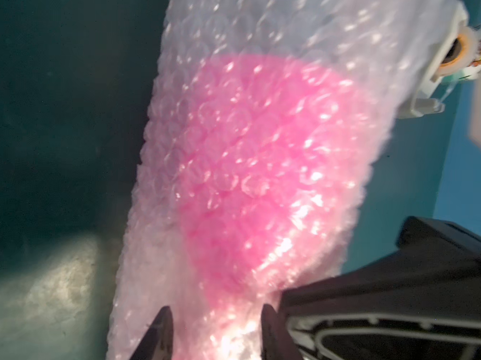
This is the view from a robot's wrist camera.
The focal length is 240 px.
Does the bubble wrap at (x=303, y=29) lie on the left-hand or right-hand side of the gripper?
Right

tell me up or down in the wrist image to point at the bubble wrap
Up

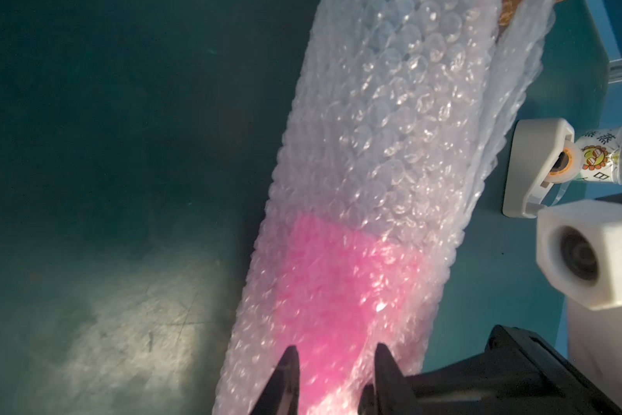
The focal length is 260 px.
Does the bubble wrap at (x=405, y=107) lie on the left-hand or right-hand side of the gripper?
Right

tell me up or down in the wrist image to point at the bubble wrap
Up

